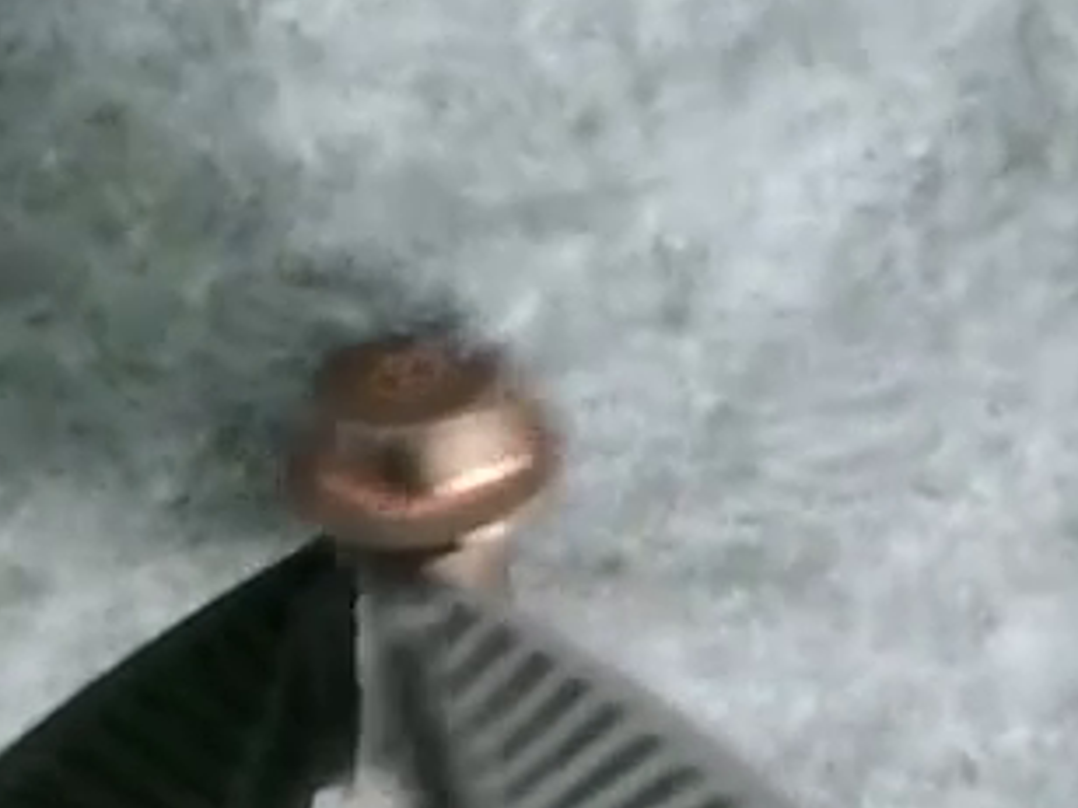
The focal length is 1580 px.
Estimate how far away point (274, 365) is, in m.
0.114
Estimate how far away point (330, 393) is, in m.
0.113
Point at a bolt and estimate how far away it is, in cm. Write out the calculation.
Location: (425, 445)
Edges: (295, 445), (558, 445)
Apparent size = 558 − 295 = 263 px
Actual size ≈ 1.9 cm
Depth = focal length × actual size ÷ apparent size = 1580 × 1.9 ÷ 263 = 11.4 cm
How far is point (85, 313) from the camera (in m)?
0.109
